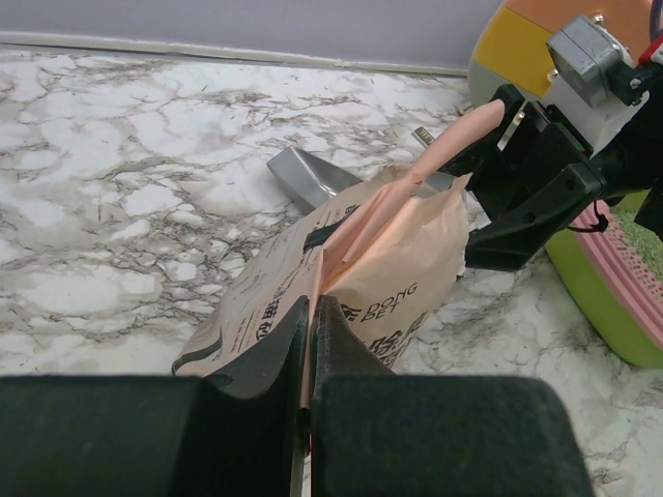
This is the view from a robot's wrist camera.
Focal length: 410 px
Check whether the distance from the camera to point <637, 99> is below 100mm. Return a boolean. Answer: False
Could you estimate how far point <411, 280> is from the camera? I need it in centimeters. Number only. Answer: 17.4
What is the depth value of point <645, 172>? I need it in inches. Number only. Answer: 12.4
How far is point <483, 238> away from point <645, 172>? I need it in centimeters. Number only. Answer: 14.8
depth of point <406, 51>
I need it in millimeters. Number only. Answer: 719
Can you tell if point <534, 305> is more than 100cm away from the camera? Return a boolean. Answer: False
